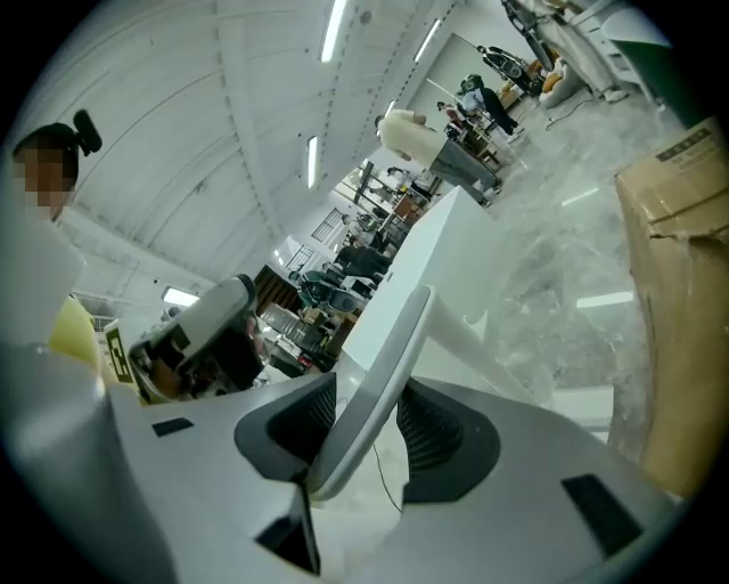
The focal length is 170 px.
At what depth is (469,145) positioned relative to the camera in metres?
1.586

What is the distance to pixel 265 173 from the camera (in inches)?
88.25

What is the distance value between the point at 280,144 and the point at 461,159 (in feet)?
8.433

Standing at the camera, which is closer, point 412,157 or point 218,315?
point 218,315

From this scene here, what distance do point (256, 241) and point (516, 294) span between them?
164.85 inches

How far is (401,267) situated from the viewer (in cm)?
125.3

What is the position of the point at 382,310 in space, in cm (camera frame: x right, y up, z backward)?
(9.8, -12.4, -106.8)

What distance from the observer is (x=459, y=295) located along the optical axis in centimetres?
86.6

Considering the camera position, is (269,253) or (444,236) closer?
(444,236)

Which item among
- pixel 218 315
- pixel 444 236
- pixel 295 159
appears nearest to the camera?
pixel 218 315

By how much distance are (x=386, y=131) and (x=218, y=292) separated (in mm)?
2171

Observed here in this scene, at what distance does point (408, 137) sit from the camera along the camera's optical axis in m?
1.417

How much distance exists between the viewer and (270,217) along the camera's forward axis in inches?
118.42

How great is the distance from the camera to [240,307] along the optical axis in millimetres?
117

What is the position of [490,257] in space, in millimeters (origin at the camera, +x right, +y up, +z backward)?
(845, 231, -1019)

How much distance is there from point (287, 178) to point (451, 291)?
3.553 m

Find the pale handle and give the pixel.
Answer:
[382, 389]

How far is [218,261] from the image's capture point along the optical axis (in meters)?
2.451
